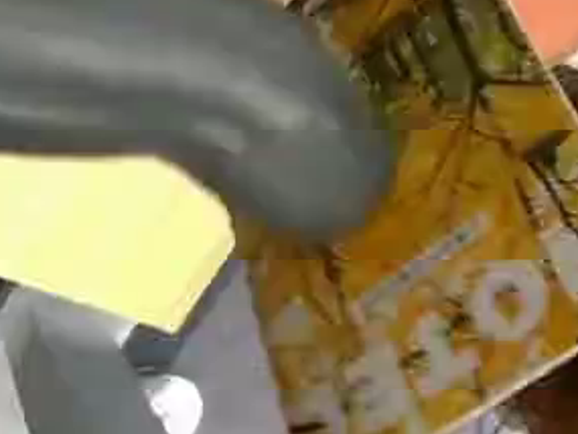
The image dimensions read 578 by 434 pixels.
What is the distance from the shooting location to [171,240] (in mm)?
610

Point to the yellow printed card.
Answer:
(445, 242)

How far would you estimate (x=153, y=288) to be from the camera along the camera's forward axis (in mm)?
618

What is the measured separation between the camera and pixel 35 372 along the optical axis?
145.5 centimetres

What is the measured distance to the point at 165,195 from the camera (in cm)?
58.9

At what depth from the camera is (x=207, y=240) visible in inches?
25.04
